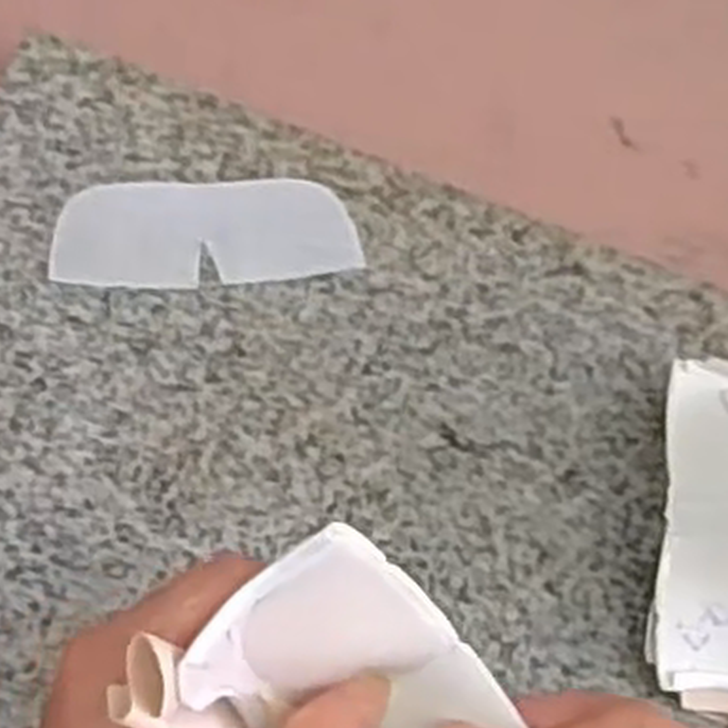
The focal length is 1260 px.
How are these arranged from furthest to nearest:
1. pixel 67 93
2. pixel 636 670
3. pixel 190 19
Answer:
pixel 190 19 → pixel 67 93 → pixel 636 670

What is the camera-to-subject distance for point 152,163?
1.503 feet

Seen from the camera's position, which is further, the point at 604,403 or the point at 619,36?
the point at 619,36

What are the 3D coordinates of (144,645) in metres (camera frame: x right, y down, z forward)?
(-0.048, 0.061, 0.268)

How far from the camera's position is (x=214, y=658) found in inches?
10.92

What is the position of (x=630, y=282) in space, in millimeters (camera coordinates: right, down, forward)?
(93, -28, 469)

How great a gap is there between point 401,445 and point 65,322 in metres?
0.122

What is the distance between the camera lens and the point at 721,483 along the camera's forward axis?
392 mm

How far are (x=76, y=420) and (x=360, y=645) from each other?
15.5cm

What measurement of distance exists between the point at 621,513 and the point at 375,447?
0.085 m

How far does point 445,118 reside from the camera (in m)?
0.520

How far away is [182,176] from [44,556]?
149 mm

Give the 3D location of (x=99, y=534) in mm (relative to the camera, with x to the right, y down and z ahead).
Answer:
(-86, 55, 399)

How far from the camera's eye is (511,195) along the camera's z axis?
1.673ft

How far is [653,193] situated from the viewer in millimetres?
521

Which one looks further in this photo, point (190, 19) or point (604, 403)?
point (190, 19)

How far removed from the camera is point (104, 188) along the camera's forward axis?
0.451m

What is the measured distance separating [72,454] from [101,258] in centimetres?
7.3

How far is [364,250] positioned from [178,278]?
2.63 inches

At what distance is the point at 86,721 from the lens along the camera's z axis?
10.87 inches

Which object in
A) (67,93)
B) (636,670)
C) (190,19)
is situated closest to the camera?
(636,670)

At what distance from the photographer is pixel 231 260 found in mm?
445
